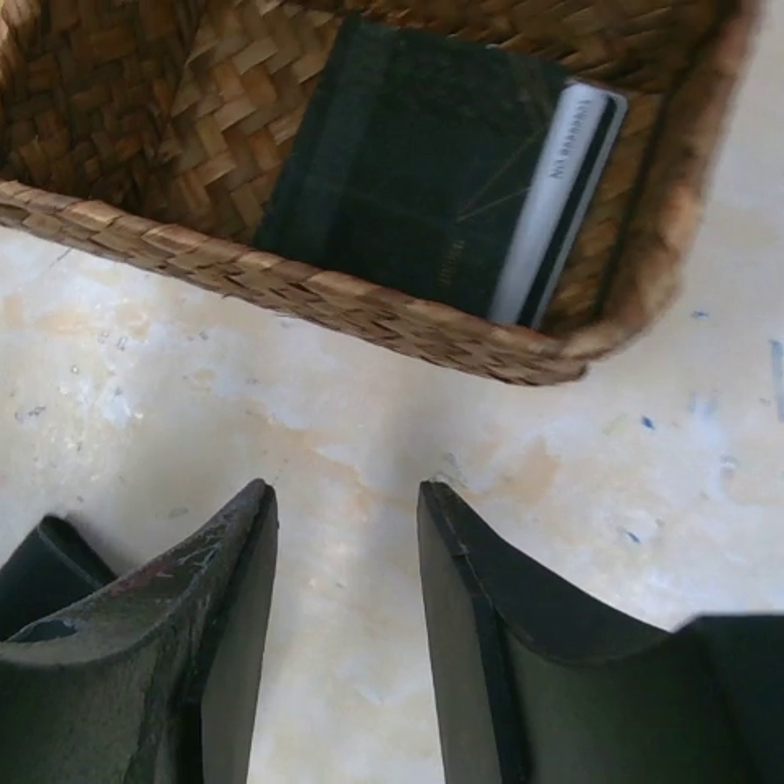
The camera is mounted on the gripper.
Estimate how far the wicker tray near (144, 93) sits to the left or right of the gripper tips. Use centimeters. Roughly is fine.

left: 6 centimeters

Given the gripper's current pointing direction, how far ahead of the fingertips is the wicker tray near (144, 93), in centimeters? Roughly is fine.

13 centimeters

